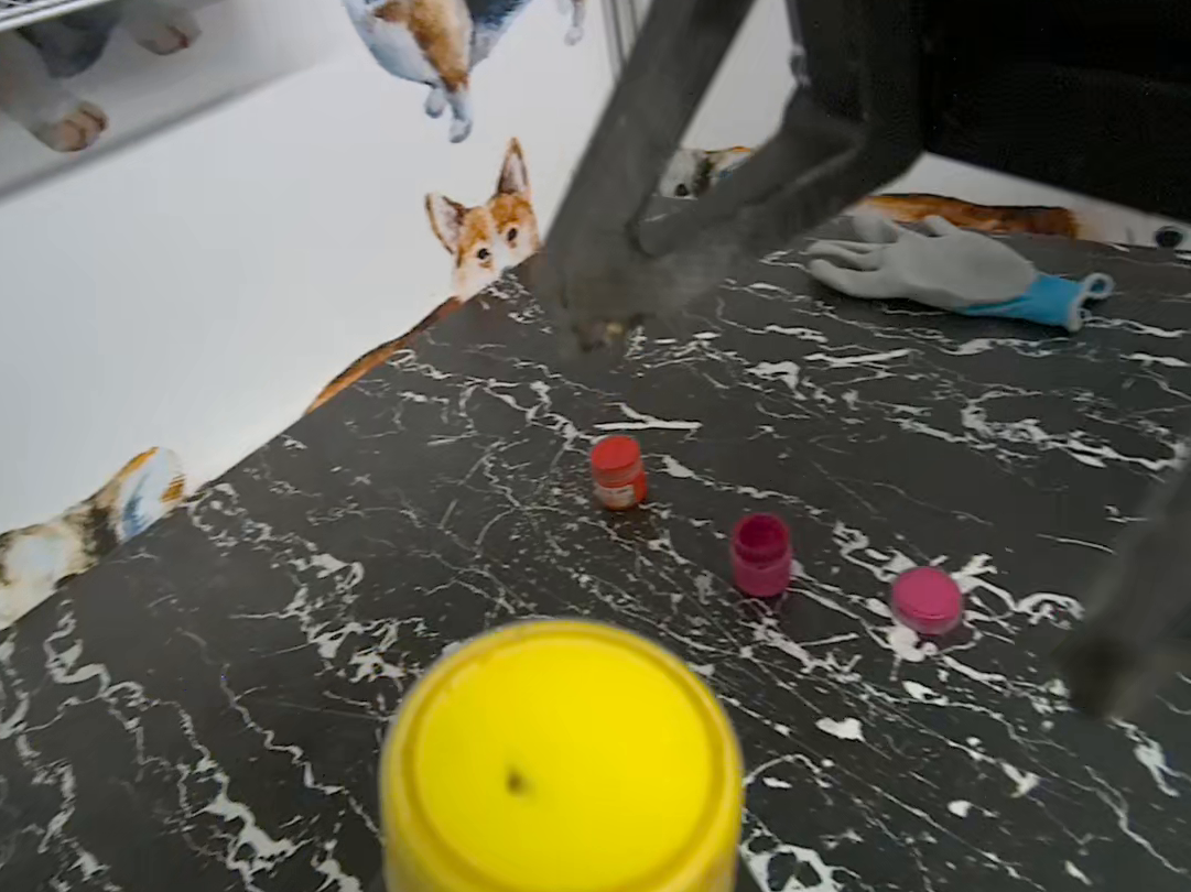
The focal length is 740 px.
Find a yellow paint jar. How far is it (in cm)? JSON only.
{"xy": [559, 770], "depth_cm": 6.1}
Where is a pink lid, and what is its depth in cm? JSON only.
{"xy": [926, 591], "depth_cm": 38.7}
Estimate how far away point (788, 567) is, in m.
0.406
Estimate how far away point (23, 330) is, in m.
0.539
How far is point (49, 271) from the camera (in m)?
0.542
